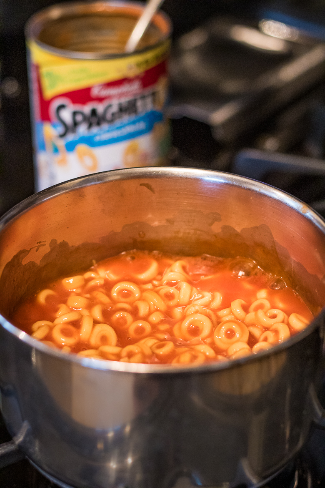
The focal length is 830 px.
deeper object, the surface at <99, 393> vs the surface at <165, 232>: the surface at <165, 232>
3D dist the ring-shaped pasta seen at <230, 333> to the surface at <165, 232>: 7 centimetres
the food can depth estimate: 46 centimetres
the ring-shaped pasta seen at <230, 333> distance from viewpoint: 39 centimetres
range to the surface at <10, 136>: 61 centimetres
